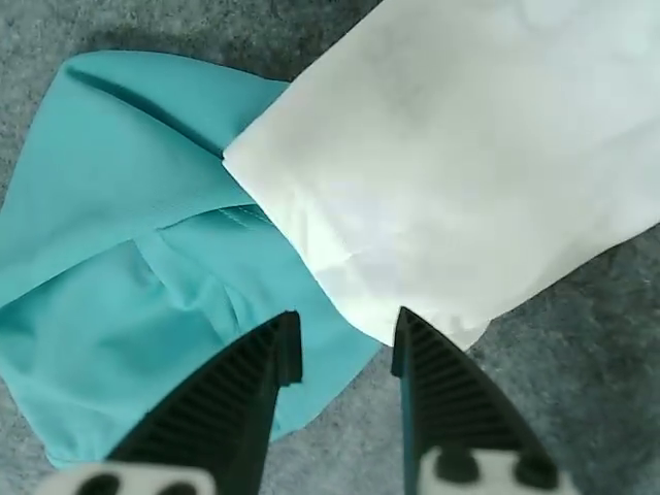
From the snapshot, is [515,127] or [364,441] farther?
[364,441]

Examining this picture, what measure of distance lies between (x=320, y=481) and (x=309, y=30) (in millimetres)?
229

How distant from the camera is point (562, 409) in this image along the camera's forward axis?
0.232 metres

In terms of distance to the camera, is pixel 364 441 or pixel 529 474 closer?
pixel 529 474

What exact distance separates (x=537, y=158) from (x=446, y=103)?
1.75 inches

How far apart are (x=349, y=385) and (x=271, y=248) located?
89 millimetres

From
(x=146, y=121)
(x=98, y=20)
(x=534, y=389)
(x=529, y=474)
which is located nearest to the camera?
(x=529, y=474)

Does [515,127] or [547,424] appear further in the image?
[547,424]

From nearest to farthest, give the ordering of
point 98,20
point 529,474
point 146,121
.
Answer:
point 529,474
point 146,121
point 98,20

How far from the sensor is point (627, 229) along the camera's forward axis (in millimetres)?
198

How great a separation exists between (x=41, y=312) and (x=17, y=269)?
2.5 centimetres

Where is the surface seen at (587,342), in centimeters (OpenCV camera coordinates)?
(12.3, 4.4, 22.2)

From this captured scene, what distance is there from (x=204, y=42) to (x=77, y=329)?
0.139 meters

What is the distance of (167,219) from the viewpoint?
179 millimetres

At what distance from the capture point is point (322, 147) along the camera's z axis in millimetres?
182

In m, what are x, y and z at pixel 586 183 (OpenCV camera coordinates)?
(0.107, -0.027, 0.194)

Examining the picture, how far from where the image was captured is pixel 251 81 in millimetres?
186

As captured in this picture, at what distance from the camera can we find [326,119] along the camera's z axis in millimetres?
182

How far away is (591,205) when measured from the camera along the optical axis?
196 mm

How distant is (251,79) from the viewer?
0.611 ft

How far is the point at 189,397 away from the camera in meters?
0.096

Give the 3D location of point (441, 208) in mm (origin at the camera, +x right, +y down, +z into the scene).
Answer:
(47, -17, 193)

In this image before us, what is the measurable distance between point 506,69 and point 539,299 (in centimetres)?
10.4
